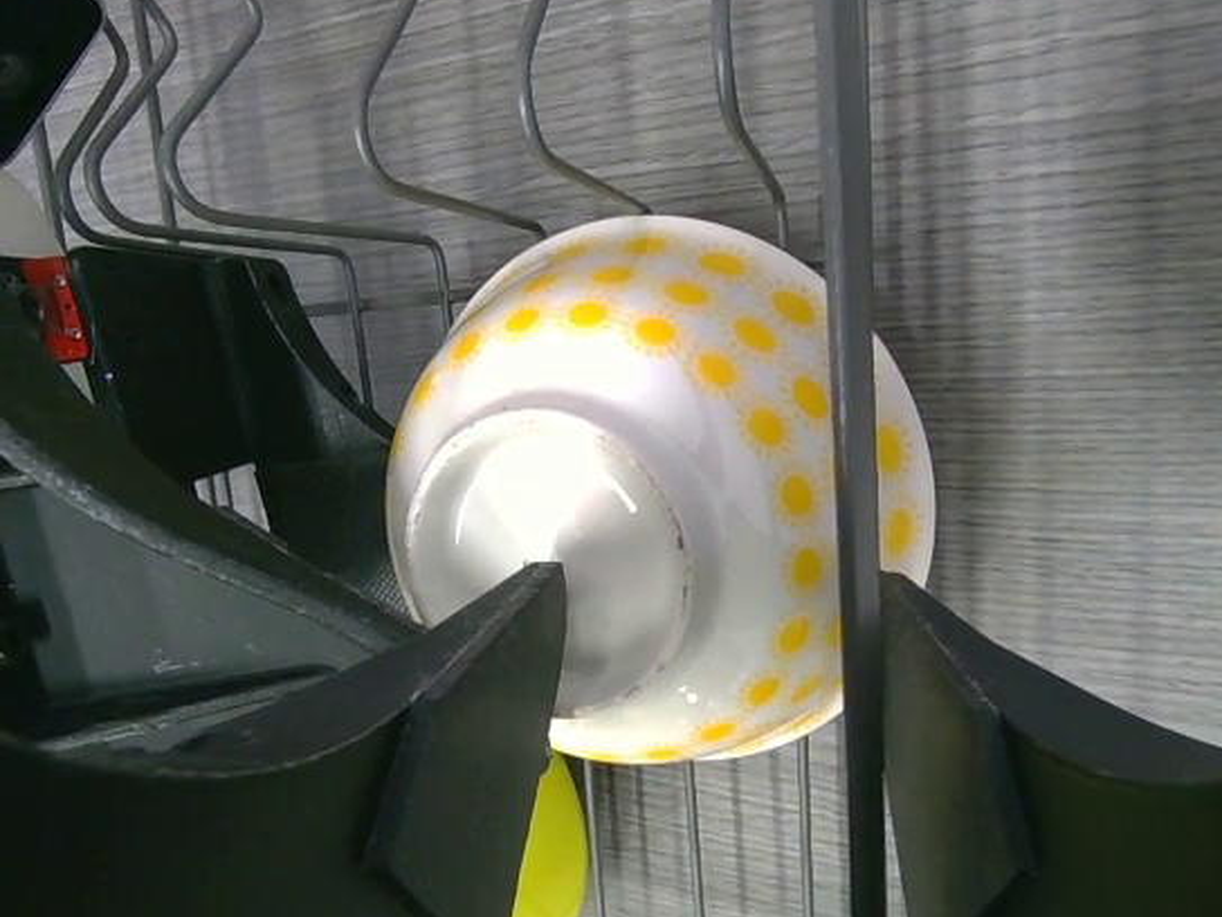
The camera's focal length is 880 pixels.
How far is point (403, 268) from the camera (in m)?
0.250
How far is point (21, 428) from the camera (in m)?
0.126
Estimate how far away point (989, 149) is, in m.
0.184
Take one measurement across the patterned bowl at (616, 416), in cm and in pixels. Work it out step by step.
Physical size ≈ 9.8 cm
Opposite edges: (599, 223), (620, 759)
Size in the image = sqrt((620 - 599)^2 + (759 - 223)^2) = 536 px
